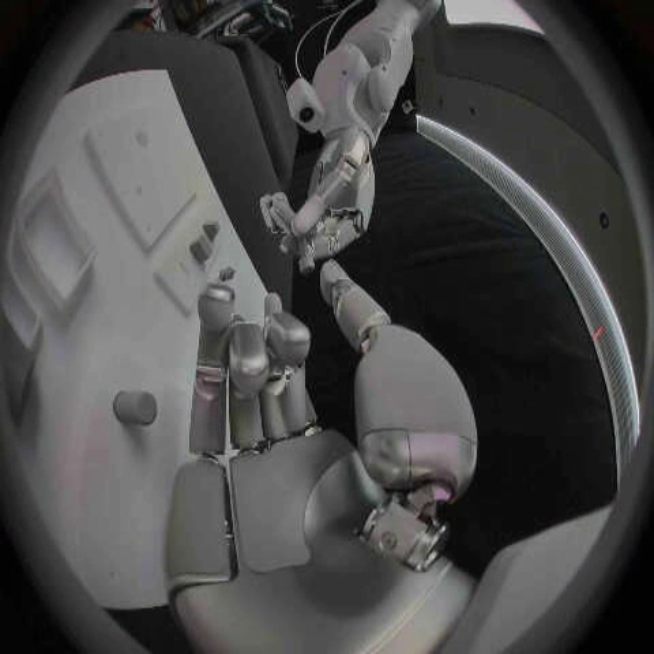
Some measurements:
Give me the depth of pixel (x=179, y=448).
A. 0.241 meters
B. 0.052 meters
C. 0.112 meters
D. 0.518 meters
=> C
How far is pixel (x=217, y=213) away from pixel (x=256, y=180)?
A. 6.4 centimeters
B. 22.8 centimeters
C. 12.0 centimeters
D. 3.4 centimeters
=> B
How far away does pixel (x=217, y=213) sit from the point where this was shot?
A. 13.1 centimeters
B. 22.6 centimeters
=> B
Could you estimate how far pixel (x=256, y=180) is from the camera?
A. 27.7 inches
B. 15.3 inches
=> B
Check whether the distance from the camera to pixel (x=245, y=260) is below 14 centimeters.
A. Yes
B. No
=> B
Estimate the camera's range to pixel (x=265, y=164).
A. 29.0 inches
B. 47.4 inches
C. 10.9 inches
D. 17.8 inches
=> D
